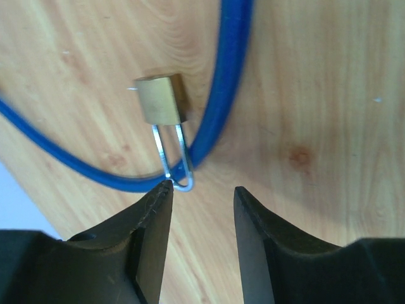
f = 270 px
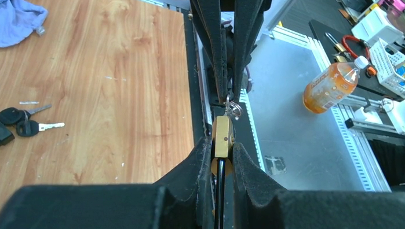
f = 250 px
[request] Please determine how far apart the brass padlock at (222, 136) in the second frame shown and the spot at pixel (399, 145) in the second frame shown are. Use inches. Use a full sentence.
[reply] The brass padlock at (222, 136) in the second frame shown and the spot at pixel (399, 145) in the second frame shown are 47.2 inches apart.
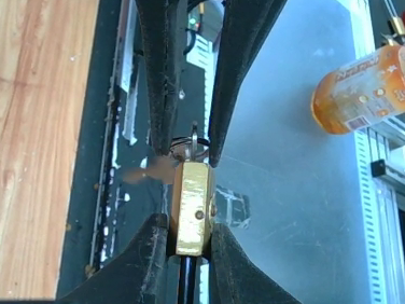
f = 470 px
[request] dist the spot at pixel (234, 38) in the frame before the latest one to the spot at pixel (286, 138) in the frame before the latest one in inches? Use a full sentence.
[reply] As the crow flies, the spot at pixel (234, 38) in the frame before the latest one to the spot at pixel (286, 138) in the frame before the latest one is 21.6 inches.
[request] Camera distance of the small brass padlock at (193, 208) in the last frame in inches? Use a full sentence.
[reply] The photo places the small brass padlock at (193, 208) in the last frame at a depth of 4.9 inches.
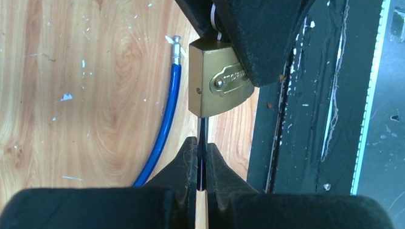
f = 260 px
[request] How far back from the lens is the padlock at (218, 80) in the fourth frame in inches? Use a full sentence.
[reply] The distance between the lens and the padlock at (218, 80) in the fourth frame is 3.4 inches.
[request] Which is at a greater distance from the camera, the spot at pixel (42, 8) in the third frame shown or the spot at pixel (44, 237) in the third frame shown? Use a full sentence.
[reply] From the camera's viewpoint, the farther of the spot at pixel (42, 8) in the third frame shown and the spot at pixel (44, 237) in the third frame shown is the spot at pixel (42, 8) in the third frame shown.
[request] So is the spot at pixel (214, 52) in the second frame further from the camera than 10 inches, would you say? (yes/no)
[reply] no
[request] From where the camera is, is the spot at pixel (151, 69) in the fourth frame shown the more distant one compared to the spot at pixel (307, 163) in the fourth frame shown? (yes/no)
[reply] no
